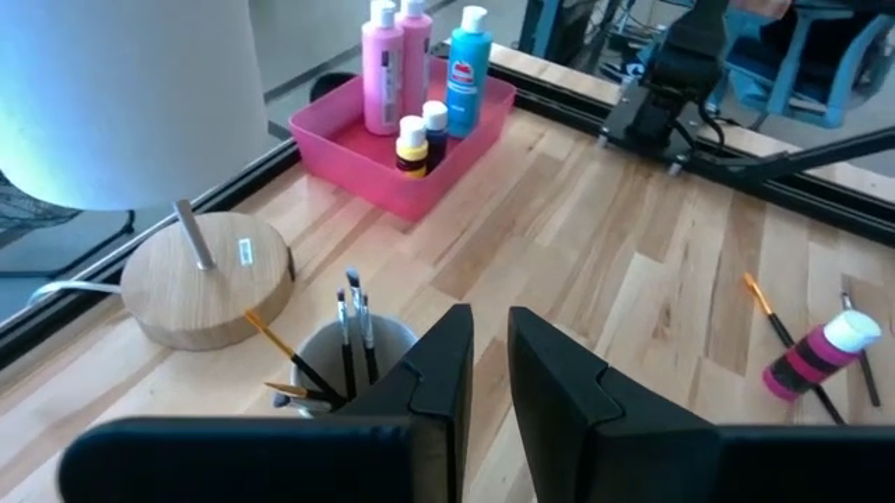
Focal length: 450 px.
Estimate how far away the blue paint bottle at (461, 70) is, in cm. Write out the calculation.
Physical span ≈ 4.7 cm
Edges: (448, 69), (485, 74)
Span in the image = √((485 - 448)² + (74 - 69)²) = 37 px
Depth = focal length × physical span / span in the image = 450 × 4.7 / 37 = 57.2 cm
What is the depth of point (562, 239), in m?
0.521
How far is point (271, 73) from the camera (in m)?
2.455
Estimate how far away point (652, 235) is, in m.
0.541
